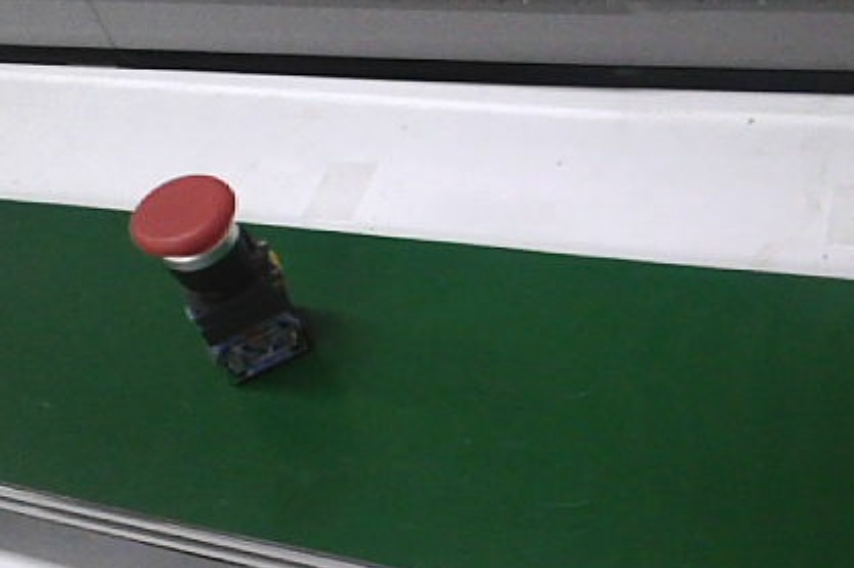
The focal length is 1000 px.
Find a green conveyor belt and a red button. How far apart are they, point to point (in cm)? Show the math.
Green conveyor belt: at (615, 438), depth ≈ 33.9 cm
Red button: at (184, 217), depth ≈ 32.6 cm
Gap in the image plane ≈ 15.9 cm
Depth gap = 33.9 - 32.6 = 1.3 cm
Distance = √(gap in the image plane² + depth gap²) = √(15.9² + 1.3²) = 16.0 cm
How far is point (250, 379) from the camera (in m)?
0.389
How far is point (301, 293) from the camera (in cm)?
41.3
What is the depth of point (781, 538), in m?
0.306
